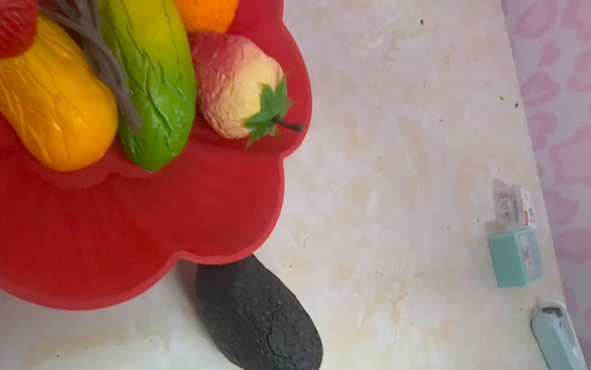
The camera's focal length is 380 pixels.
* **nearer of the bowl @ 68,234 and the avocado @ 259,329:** The bowl.
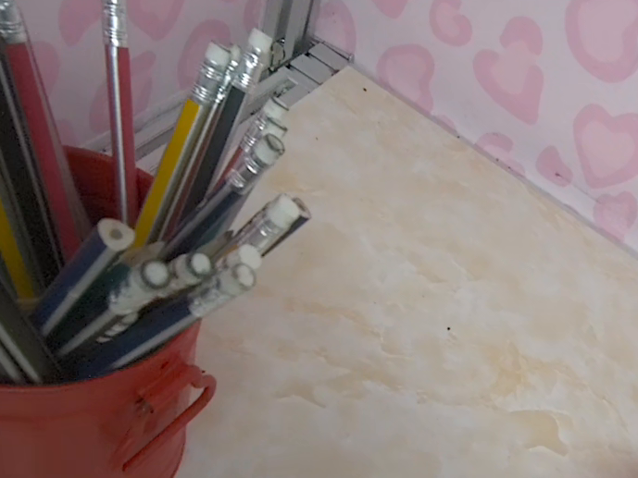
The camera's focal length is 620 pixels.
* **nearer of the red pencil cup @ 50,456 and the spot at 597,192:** The red pencil cup @ 50,456.
